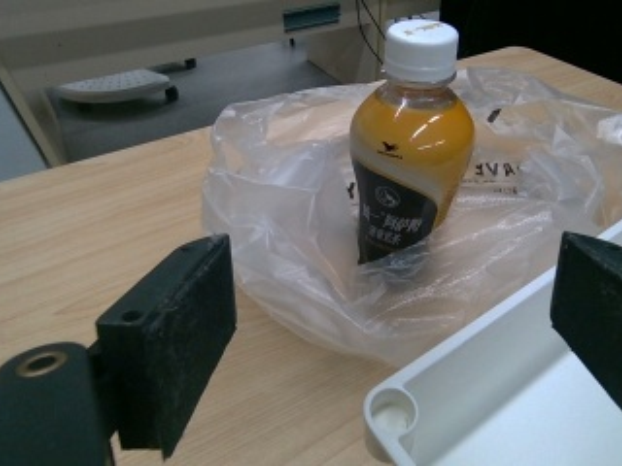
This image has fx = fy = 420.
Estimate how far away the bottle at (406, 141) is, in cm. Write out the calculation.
Real span ≈ 5.5 cm
Edges: (350, 141), (473, 141)
Span in pixels = 473 - 350 = 123 px
Distance = focal length × real span / span in pixels = 420 × 5.5 / 123 = 18.8 cm
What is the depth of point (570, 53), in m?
1.347
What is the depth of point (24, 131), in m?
1.152
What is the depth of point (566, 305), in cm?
9.4
